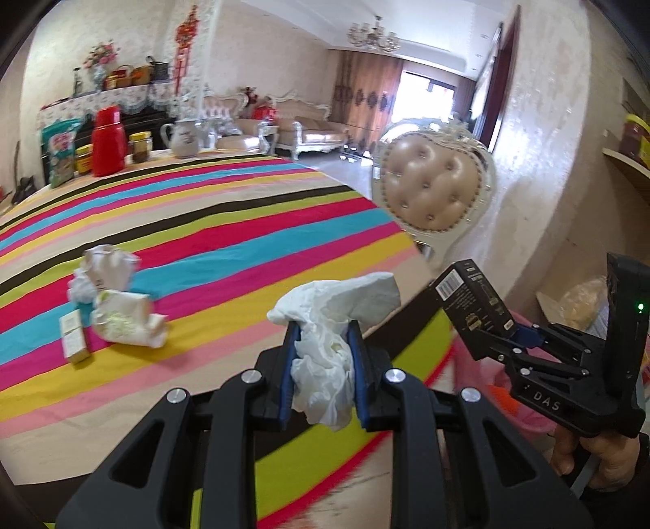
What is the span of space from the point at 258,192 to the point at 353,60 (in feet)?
18.785

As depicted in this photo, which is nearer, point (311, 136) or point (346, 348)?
point (346, 348)

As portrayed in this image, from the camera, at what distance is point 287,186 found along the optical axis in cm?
62.5

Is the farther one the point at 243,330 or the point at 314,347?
the point at 243,330

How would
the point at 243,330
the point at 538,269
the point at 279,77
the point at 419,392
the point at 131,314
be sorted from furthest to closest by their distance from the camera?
1. the point at 279,77
2. the point at 538,269
3. the point at 243,330
4. the point at 131,314
5. the point at 419,392

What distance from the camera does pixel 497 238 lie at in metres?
0.680

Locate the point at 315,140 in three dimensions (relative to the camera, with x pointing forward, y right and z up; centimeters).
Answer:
(399.8, -15.8, 221.8)

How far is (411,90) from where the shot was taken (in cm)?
400.4

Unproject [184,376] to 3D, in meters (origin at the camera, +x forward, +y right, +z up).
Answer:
(0.192, -0.131, -0.102)

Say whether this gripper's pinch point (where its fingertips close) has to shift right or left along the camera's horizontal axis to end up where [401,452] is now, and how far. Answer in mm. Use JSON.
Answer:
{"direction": "right", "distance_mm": 19}

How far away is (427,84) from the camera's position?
3.772 meters

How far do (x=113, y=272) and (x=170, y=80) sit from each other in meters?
2.874

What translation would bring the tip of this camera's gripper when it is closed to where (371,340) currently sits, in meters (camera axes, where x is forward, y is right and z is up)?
(0.144, 0.054, -0.048)

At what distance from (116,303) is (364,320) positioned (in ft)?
0.766

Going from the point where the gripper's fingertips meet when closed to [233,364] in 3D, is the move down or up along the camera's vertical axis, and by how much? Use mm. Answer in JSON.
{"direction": "down", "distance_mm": 58}

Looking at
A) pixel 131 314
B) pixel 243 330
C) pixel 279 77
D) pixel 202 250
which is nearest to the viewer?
pixel 131 314

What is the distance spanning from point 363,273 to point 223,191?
386 mm

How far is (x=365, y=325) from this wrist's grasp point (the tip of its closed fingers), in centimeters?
2.7

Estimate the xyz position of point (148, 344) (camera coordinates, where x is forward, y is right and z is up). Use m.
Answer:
(0.182, -0.162, -0.071)

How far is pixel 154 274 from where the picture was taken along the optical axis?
0.285m

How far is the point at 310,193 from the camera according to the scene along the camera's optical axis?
61.1 cm

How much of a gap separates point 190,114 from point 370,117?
3.985 m

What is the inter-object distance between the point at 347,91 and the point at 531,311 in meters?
5.780

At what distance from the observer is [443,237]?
97.1 centimetres

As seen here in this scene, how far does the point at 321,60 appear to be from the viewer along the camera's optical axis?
4055 millimetres

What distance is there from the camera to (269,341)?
0.816ft

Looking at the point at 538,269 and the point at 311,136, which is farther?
the point at 311,136
